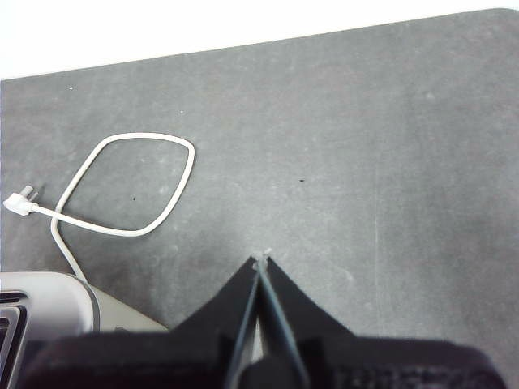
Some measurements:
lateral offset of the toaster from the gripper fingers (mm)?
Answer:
left: 134 mm
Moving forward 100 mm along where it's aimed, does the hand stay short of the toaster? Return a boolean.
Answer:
false
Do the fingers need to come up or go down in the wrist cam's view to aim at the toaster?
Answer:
down
